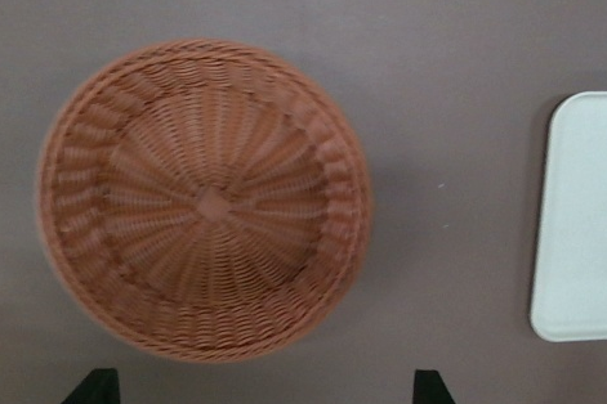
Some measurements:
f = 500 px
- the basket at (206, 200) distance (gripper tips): 33.4 centimetres.
